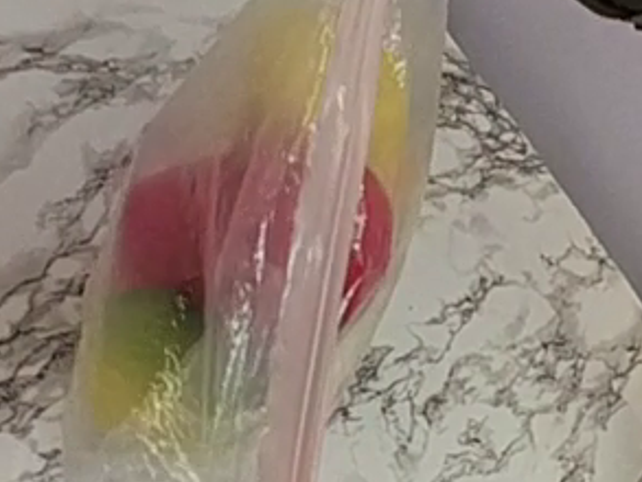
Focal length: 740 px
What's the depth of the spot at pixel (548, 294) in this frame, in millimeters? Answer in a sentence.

The spot at pixel (548, 294) has a depth from the camera of 620 mm.

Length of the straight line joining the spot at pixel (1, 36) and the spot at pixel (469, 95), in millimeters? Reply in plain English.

Straight-line distance, the spot at pixel (1, 36) to the spot at pixel (469, 95): 441 mm.

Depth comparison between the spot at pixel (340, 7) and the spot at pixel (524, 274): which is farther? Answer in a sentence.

Between the spot at pixel (340, 7) and the spot at pixel (524, 274), the greater distance from the camera belongs to the spot at pixel (524, 274).

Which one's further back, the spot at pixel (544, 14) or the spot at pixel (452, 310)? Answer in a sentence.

Seen from the camera, of the spot at pixel (544, 14) and the spot at pixel (452, 310) the further one is the spot at pixel (544, 14).

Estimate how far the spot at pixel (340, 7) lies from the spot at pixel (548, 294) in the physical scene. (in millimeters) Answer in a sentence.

The spot at pixel (548, 294) and the spot at pixel (340, 7) are 480 mm apart.

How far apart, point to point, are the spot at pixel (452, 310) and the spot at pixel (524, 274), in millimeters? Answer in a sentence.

A string stretched from the spot at pixel (452, 310) to the spot at pixel (524, 274) would measure 98 mm.

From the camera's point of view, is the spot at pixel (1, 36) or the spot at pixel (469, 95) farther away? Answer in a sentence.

Measured from the camera, the farther of the spot at pixel (469, 95) and the spot at pixel (1, 36) is the spot at pixel (469, 95).

